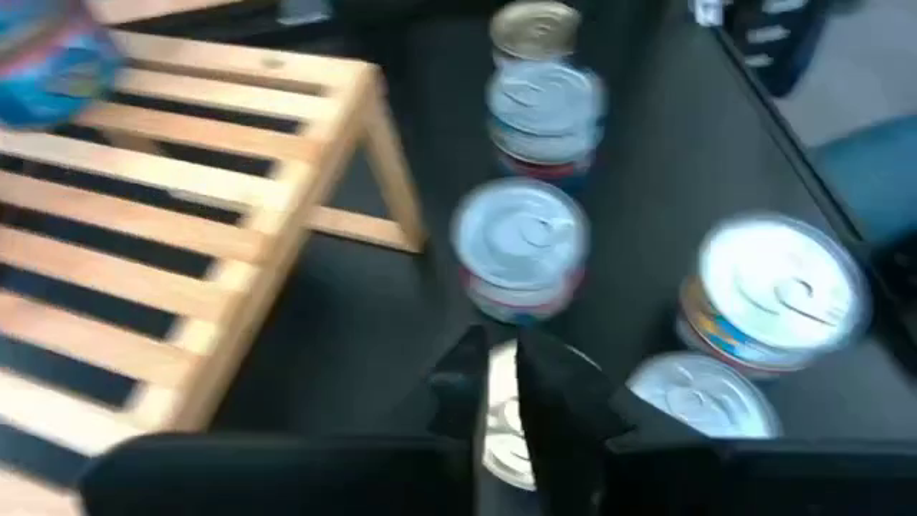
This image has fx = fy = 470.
**Question:** What's nearer the fingertips, the silver-lidded tin at pixel x=533, y=26 or the salmon can at pixel x=775, y=294?
**Answer:** the salmon can

**Question:** how far do the fingers have to go forward to get to the small tin at pixel x=520, y=227
I need it in inches.
**Answer:** 7.9 inches

**Question:** Work out how far left or right the small tin at pixel x=520, y=227 is from the claw. I need it in inches.
**Answer:** right 1.1 inches

